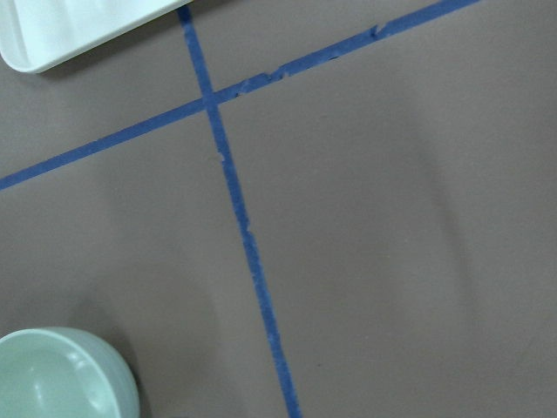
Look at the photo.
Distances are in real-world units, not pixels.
The distance from the spot at (466, 96) to the spot at (146, 93) is 24.1 cm.
Along the camera's viewing axis, the spot at (241, 84) is 30.7 cm out.
Relative to the spot at (466, 96), the spot at (146, 93) is further back by 5.9 cm.
